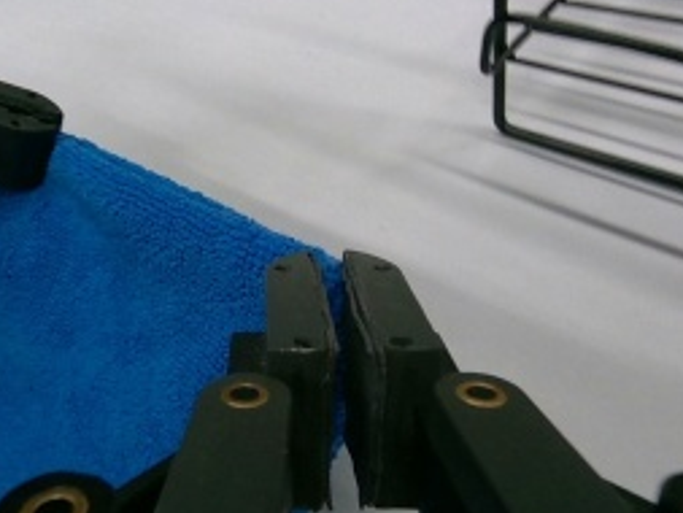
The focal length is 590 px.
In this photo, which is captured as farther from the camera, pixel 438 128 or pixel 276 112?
pixel 276 112

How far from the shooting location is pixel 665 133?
218 millimetres

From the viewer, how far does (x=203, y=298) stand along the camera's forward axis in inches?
6.24

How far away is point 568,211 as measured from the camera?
204mm

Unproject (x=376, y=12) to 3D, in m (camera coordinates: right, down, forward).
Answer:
(0.017, -0.124, 0.301)

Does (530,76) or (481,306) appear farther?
(530,76)

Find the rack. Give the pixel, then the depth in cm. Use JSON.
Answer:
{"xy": [678, 87], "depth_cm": 23.2}

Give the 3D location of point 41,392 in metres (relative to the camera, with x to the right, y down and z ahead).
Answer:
(-0.095, 0.043, 0.174)

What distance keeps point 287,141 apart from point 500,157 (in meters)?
0.087

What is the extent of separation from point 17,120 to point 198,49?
0.163 m

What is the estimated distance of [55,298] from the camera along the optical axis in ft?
0.583

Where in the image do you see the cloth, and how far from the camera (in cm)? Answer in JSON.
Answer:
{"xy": [98, 330], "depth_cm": 17.2}

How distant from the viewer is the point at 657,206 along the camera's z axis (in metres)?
0.200

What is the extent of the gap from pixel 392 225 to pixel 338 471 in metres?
0.089

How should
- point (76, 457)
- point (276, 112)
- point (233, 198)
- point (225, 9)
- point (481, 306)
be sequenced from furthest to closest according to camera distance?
point (225, 9), point (276, 112), point (233, 198), point (481, 306), point (76, 457)

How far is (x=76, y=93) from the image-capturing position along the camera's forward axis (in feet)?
1.003

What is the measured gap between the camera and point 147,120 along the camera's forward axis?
279 mm

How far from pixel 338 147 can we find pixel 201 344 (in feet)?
0.382

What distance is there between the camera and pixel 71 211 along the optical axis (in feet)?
0.575
